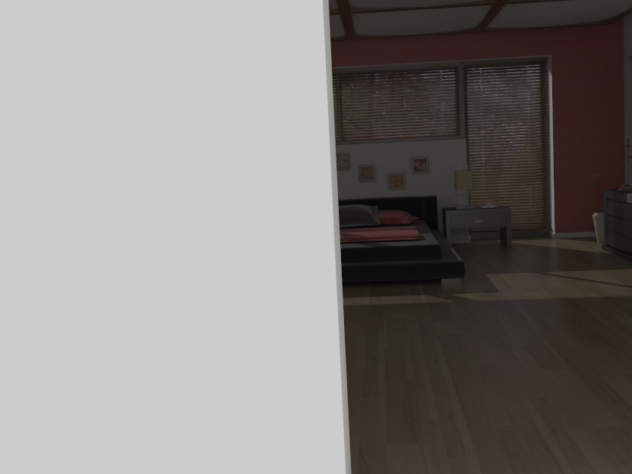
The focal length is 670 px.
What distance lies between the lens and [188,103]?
153cm

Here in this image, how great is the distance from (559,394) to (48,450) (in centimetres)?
210

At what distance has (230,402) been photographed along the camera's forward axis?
5.28 ft

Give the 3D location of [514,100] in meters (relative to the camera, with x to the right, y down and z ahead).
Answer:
(2.33, -1.60, 7.79)

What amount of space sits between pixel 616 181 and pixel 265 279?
706 centimetres

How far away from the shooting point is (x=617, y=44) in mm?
7429

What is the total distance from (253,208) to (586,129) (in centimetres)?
694

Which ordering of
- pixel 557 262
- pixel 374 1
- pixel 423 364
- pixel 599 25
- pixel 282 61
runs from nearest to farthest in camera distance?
pixel 282 61 → pixel 423 364 → pixel 374 1 → pixel 557 262 → pixel 599 25

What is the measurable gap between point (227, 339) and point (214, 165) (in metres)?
0.41

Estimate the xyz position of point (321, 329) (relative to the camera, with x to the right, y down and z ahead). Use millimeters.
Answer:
(14, 214, 1567)

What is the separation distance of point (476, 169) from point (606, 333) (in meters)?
4.38

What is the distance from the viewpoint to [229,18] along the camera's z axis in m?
1.50

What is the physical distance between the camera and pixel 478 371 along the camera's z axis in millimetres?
3249

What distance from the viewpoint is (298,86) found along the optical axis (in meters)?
1.50

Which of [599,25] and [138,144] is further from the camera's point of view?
[599,25]

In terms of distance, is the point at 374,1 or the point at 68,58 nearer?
the point at 68,58

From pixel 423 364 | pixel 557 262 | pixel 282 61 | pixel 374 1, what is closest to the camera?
pixel 282 61

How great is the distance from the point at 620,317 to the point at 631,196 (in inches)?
87.3

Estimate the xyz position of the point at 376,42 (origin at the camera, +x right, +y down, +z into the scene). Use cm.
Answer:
(70, -224, 768)

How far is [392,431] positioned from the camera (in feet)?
8.57

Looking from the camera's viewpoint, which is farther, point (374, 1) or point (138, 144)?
point (374, 1)

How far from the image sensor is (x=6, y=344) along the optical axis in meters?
1.64

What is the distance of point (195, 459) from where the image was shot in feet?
5.37
